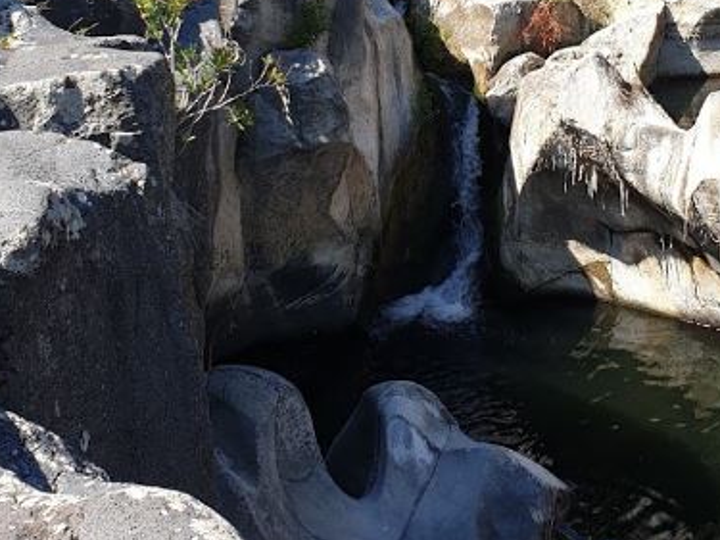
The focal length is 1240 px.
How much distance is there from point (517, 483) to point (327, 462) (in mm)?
1815

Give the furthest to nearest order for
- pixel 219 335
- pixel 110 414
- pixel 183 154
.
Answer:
pixel 219 335 → pixel 183 154 → pixel 110 414

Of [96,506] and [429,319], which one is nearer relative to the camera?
[96,506]

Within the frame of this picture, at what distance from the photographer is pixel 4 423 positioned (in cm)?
464

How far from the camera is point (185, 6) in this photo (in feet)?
36.7

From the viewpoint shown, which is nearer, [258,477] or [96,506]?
[96,506]

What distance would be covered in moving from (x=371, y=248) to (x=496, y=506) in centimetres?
673

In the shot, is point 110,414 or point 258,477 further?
point 258,477

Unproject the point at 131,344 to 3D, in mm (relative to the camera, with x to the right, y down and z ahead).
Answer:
(-1194, 392, 6566)

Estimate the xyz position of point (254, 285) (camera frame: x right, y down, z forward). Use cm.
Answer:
(-121, 18, 1429)

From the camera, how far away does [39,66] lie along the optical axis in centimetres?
839

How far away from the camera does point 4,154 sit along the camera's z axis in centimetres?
657

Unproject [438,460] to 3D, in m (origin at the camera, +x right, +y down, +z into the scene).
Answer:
(0.61, 1.47, 9.58)

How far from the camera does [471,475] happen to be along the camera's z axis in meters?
9.49

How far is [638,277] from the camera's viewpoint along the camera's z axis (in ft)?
51.2

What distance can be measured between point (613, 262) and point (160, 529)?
1258 centimetres

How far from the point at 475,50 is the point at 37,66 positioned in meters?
11.6

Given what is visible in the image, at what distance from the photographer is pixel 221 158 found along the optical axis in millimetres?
12682

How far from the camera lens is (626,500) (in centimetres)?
1206

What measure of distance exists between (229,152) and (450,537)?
5.43 m

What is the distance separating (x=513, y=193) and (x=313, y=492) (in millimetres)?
7928

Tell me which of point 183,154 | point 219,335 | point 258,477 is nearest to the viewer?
point 258,477

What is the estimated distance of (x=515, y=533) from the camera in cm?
921
